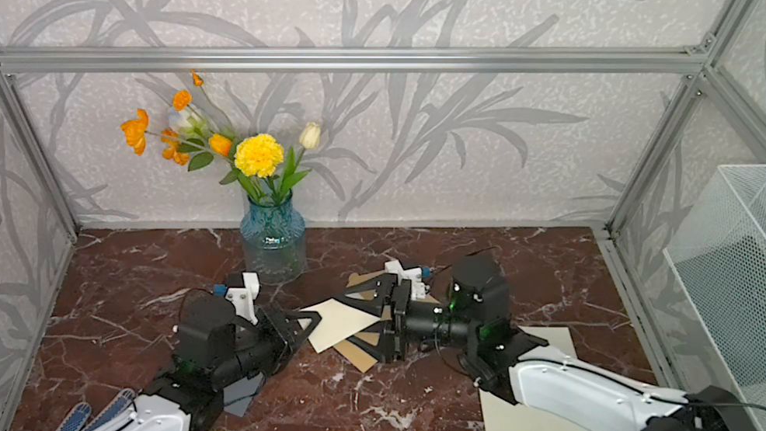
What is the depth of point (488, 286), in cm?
66.1
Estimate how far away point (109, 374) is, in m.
1.010
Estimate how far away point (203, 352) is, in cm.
64.9
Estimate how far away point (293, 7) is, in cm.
91.9
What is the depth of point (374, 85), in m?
1.030
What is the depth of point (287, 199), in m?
1.018
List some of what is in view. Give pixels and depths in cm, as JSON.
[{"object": "blue dotted work glove", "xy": [79, 413], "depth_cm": 95.0}, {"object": "blue glass vase", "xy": [273, 237], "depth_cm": 105.4}, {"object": "yellow orange flower bouquet", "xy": [259, 162], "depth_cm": 89.2}]
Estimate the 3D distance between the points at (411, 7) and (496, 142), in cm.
33.5
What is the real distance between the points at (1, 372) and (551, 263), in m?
1.075
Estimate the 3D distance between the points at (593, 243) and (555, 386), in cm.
72.3
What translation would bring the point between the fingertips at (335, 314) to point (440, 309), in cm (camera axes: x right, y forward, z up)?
13.4, -5.2, 1.0
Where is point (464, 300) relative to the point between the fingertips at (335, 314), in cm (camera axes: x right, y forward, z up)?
15.2, -10.9, 2.3
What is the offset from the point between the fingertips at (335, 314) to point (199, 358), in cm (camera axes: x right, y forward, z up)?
-16.0, -13.5, -4.2
